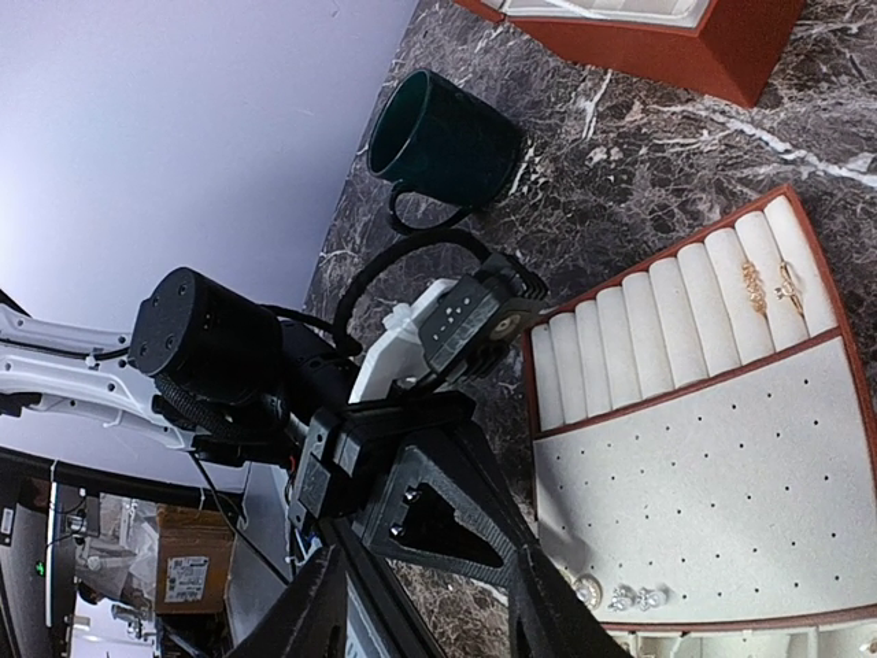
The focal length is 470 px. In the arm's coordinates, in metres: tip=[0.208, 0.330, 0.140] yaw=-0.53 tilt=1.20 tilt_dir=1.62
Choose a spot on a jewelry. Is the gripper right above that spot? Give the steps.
Jewelry: at (750, 274)
Going straight down, the gripper lands at: (667, 537)
Error right in the image ≈ 0.054 m
Error up in the image ≈ 0.087 m
Image right, in the arm's axes = (cos(yaw), sin(yaw)) = (cos(-0.53), sin(-0.53)) = (0.863, -0.506)
Image up, in the arm's axes = (-sin(yaw), cos(yaw)) = (0.506, 0.863)
Move = error right · image right + error up · image up = 0.054 · (0.863, -0.506) + 0.087 · (0.506, 0.863) = (0.091, 0.048) m
Target = tip + move = (0.208, 0.330) + (0.091, 0.048) = (0.299, 0.378) m
Length of the move = √(0.091² + 0.048²) = 0.103 m
Lined up (within 0.02 m)? 0.103 ≥ 0.02, so no
